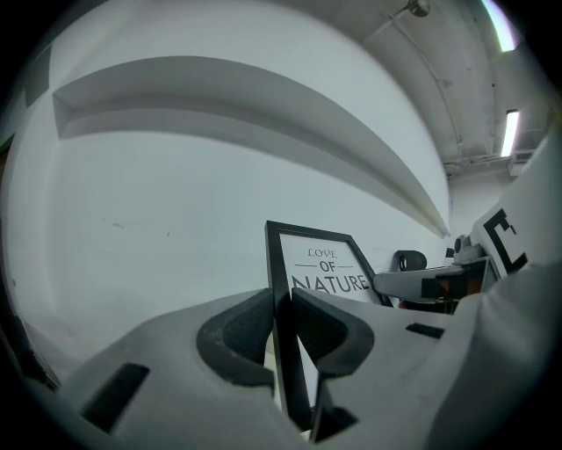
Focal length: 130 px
Check: pixel (353, 143) nearer than 1000 mm to camera?
[1] Yes
[2] No
Answer:
1
For this image, determine the depth of pixel (287, 124).
[1] 424 mm
[2] 700 mm
Answer:
1
Give the depth of pixel (280, 299) relative to the camera.
[1] 366 mm
[2] 106 mm
[3] 197 mm
Answer:
2
What is the distance between pixel (280, 299) and pixel (293, 261), measured point to point?
[1] 23 mm
[2] 6 mm
[3] 43 mm
[4] 12 mm
Answer:
3
Quick one: pixel (336, 255) or pixel (245, 244), which is farther out from the camera?
[1] pixel (336, 255)
[2] pixel (245, 244)
Answer:
2
how far away is pixel (245, 244) from pixel (336, 255)
[1] 126 mm
[2] 272 mm
[3] 587 mm
[4] 58 mm
Answer:
2
Check if pixel (293, 261) is closer to camera than pixel (290, 120).
[1] No
[2] Yes
Answer:
2
